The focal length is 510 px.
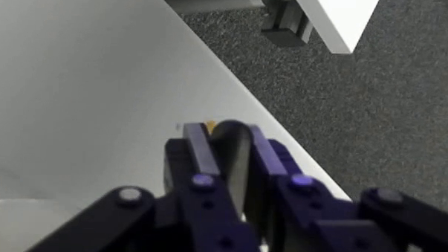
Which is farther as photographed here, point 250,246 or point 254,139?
point 254,139

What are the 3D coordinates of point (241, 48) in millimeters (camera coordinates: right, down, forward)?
(51, -242, 1604)

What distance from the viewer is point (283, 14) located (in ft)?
1.96

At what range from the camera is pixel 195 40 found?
0.719 ft

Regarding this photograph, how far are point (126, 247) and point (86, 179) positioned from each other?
84 mm

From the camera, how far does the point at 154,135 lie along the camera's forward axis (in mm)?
209

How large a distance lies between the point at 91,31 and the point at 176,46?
0.04 m

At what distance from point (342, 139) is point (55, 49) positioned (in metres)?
1.97

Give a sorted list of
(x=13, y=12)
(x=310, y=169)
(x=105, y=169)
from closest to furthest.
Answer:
(x=13, y=12), (x=105, y=169), (x=310, y=169)

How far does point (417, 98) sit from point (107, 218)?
253.5cm

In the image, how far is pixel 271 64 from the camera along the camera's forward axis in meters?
1.72

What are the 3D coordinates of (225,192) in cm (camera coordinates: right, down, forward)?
(0.0, 1.6, 12.2)

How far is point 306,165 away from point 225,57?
4.215 feet

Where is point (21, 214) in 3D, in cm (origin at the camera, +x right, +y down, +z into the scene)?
(-7.0, 3.1, 16.9)

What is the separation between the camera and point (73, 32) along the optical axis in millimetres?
175

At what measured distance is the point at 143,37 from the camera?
0.20m

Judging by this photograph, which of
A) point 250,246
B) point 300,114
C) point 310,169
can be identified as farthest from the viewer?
point 300,114

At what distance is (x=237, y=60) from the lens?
62.78 inches

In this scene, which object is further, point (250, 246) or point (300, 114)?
point (300, 114)

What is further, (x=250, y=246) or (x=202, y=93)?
(x=202, y=93)

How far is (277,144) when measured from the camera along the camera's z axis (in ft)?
0.53

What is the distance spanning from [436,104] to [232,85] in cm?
258.3

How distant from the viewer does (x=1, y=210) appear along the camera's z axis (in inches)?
6.43
